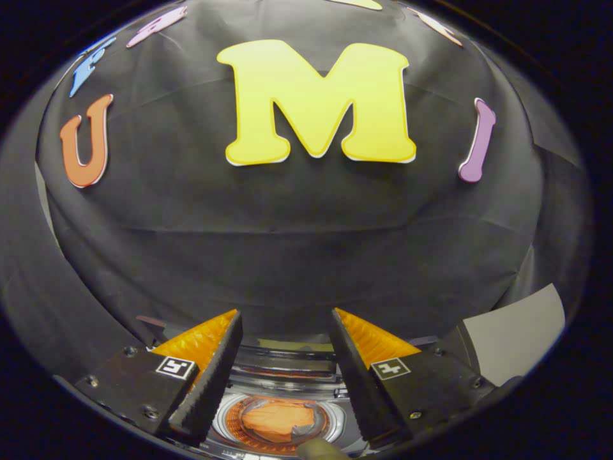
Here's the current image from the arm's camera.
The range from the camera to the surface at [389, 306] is 24 inches.
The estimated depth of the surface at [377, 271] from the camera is 21 inches.
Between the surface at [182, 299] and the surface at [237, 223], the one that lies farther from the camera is the surface at [182, 299].
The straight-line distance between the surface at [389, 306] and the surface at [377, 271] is 8 inches.
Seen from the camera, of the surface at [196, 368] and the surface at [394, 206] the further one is the surface at [394, 206].
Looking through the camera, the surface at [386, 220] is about 18 inches away.
